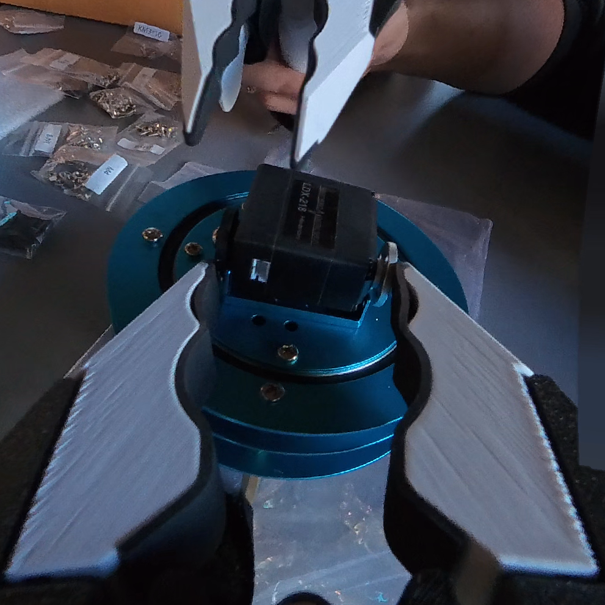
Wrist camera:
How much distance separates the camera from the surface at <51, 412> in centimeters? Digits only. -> 8.4
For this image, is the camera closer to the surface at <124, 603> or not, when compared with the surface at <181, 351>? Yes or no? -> Yes
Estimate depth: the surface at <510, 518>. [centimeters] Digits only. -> 6.6
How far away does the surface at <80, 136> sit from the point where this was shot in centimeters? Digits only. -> 32.3
